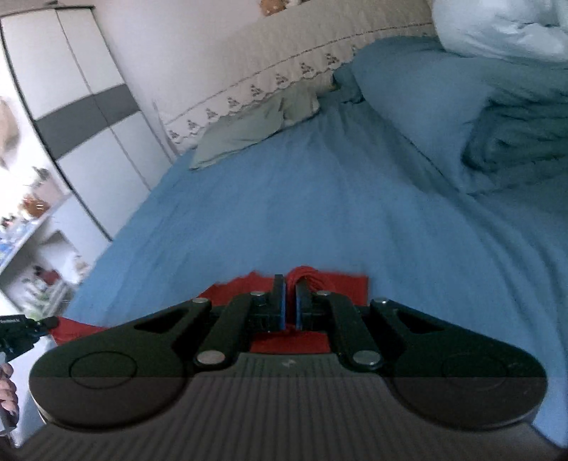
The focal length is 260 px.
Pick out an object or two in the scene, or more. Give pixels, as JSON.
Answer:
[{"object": "wardrobe", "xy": [71, 99]}]

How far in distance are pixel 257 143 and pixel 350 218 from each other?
786 mm

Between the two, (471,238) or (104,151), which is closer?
(471,238)

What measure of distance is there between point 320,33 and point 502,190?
1.315 metres

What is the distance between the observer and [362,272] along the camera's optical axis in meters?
0.383

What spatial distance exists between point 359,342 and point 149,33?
200.0cm

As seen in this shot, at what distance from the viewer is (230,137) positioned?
1188 millimetres

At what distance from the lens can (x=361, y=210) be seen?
0.494 metres

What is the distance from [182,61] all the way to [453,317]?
1775mm

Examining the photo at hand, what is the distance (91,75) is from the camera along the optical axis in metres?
1.123

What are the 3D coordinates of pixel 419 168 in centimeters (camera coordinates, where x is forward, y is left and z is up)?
(49.8, -26.8, 12.6)

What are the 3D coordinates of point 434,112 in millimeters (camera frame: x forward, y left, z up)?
(384, -254, 207)

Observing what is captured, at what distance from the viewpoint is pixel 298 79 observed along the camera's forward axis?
1.295m

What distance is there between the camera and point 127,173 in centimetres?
133.2

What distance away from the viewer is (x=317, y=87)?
4.286ft

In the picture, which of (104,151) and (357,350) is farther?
(104,151)

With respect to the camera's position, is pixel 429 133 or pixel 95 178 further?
pixel 95 178

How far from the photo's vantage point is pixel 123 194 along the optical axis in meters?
1.266
